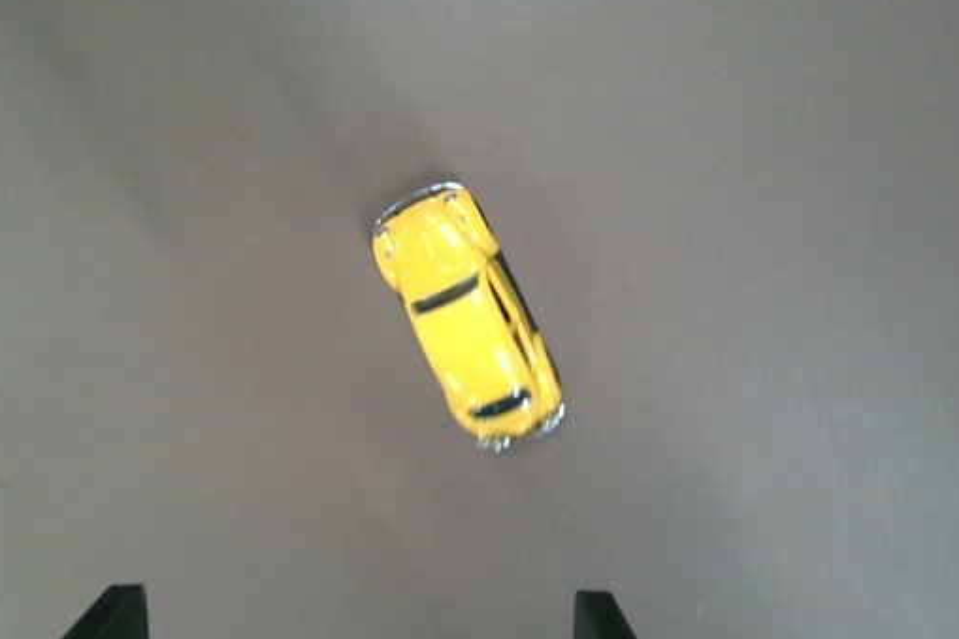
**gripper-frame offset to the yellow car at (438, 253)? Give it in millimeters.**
Shift 21 mm right, 79 mm up and 132 mm forward.

